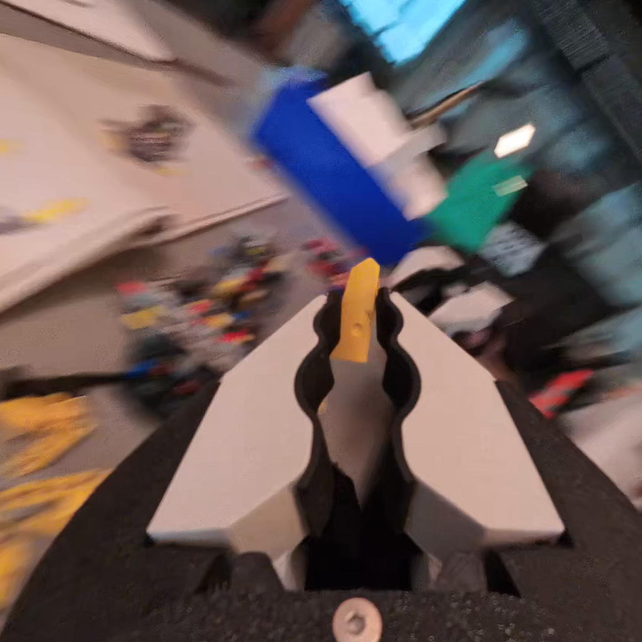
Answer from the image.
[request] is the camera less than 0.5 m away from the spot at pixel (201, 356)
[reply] Yes.
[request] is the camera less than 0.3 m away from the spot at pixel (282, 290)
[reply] No.
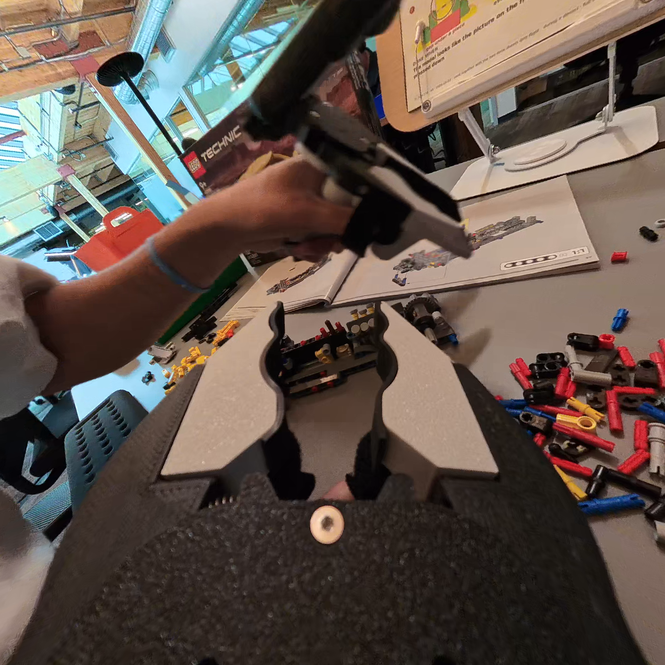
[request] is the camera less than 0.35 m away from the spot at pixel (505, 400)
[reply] Yes.
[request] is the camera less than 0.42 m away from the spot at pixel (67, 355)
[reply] Yes.
